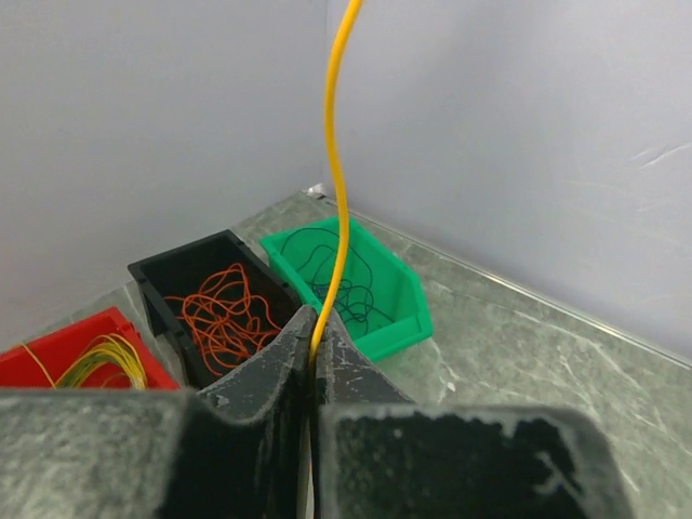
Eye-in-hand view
Input: How much depth separates pixel column 41, row 154 from pixel column 674, row 200? Answer in centimeters.
Output: I'd say 7 cm.
Input: Can you tell if pixel column 317, row 168 is more than 100 cm away from the camera?
Output: nope
Input: Find the depth of pixel column 687, row 157. Answer in centimeters.
Output: That's 49 cm.
Input: Estimate the distance between the camera and pixel column 334, row 360. Answer in centimeters.
Output: Approximately 10 cm.
Input: Who is nearer to the camera, pixel column 676, row 420 or pixel column 418, row 249?
Output: Pixel column 676, row 420 is in front.
Input: Length of the straight line joining pixel column 334, row 360 and pixel column 674, row 200? Answer in centimeters.
Output: Just about 56 cm.
